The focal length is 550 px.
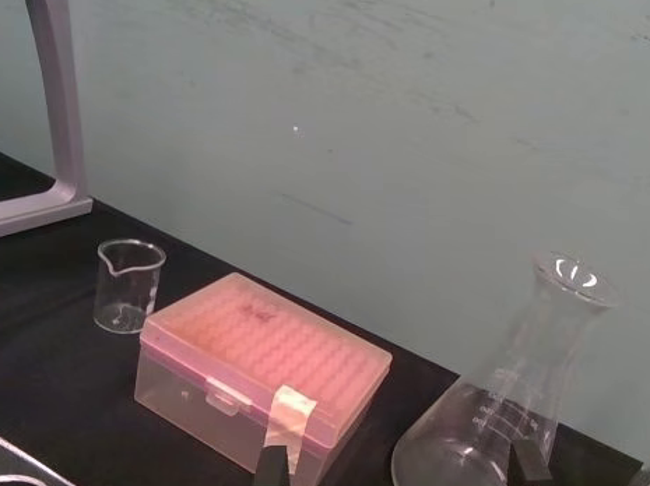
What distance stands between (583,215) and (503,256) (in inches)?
3.91

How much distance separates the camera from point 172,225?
824mm

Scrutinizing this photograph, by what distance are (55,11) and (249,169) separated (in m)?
0.376

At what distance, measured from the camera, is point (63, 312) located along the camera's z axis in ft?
1.173

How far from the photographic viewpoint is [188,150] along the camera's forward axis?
30.40 inches

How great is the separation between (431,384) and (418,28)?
1.313 ft

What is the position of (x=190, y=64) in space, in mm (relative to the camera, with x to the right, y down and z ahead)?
(-171, -229, 732)

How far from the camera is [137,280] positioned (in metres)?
0.338

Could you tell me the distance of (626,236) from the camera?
575 millimetres

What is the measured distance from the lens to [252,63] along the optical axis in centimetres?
69.7

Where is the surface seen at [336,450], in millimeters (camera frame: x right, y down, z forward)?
(6, 104, 271)

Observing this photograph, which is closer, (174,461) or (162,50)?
(174,461)

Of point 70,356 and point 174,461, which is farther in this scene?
point 70,356

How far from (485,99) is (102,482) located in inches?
20.28

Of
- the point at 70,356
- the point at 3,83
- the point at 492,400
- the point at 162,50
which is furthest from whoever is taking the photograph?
the point at 3,83

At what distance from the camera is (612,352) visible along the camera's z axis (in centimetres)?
61.4

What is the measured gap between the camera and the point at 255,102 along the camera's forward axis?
711 mm

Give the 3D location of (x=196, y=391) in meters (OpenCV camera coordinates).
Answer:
(-0.065, 0.075, 0.279)

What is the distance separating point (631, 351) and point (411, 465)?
1.449 ft

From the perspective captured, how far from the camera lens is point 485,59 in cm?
58.5

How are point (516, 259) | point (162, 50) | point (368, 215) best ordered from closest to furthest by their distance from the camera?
point (516, 259) < point (368, 215) < point (162, 50)

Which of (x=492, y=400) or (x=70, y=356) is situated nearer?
(x=492, y=400)

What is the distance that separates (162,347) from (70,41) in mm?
244
